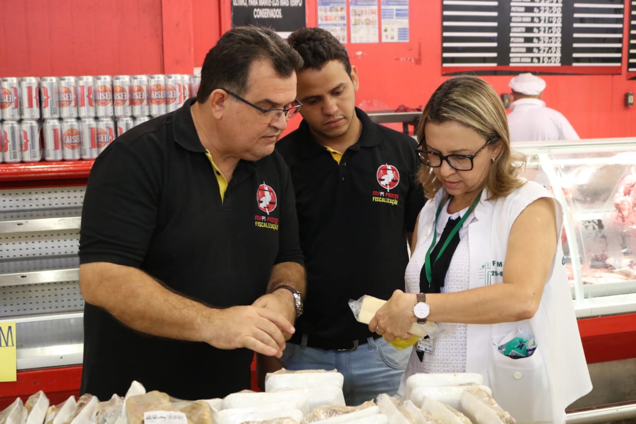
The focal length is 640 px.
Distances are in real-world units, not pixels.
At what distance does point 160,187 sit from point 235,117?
0.32m

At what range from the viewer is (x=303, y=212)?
252 cm

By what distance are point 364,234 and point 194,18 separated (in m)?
3.72

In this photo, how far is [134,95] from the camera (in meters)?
3.67

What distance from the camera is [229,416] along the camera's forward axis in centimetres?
141

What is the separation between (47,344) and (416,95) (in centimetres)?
435

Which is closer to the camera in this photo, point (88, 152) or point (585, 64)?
point (88, 152)

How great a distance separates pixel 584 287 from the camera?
11.1 feet

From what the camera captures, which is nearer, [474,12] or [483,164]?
[483,164]

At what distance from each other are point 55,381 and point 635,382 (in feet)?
10.2

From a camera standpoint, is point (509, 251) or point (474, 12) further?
point (474, 12)

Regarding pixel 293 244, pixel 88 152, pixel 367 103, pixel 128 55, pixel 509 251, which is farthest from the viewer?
pixel 367 103

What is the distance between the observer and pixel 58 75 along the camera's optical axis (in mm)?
4719

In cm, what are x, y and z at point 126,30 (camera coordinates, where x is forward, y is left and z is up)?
(476, 143, 136)

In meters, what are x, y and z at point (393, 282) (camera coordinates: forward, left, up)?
(2.55, -0.30, -0.28)

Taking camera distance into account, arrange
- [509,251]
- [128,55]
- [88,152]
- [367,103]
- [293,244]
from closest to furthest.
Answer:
[509,251], [293,244], [88,152], [128,55], [367,103]

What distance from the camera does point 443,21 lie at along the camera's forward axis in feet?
20.7

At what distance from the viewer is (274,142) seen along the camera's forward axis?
6.98 ft

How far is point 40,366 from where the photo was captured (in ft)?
10.2

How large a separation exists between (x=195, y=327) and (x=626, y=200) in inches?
110

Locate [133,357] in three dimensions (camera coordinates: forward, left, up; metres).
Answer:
(2.08, 0.60, -0.48)

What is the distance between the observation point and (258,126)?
2047 millimetres

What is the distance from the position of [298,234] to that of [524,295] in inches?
34.9
